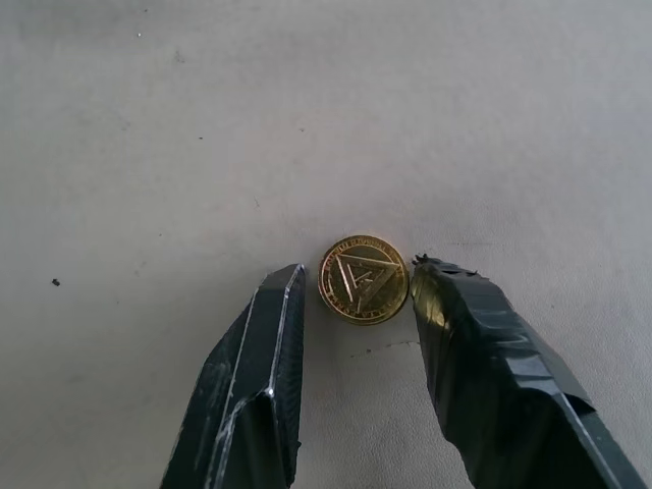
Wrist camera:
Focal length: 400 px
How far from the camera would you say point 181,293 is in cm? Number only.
10.7
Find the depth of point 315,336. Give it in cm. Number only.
10.4
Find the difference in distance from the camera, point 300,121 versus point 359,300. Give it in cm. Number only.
2.2
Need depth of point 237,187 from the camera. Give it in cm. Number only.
11.6
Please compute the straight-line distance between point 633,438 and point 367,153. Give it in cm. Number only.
9.8
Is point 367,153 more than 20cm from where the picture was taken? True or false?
False
